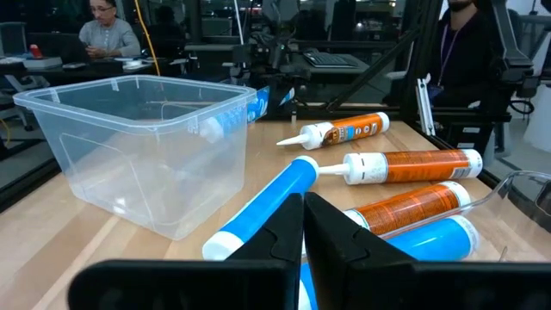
- Which is nearer to the camera, would you say: point 425,67 or point 205,164? Answer in a sentence.
- I'd say point 205,164.
- Which is nearer to the camera, would you say: point 399,290 or point 31,243? Answer in a sentence.
- I'd say point 399,290.
- Which is nearer to the camera, would you say: point 45,52 or point 142,237? Answer in a sentence.
- I'd say point 142,237.
- Quick one: depth of point 431,257? Answer in a sentence.
- It's roughly 10.8 inches from the lens.
- What is the distance between point 431,257 and point 425,67, measured point to point? Tell me briefly.
- Best guess: 23.5 inches.
- Between point 31,243 and point 205,164, what's the distance? Tell me briefly.
- Straight line: 8.9 inches.
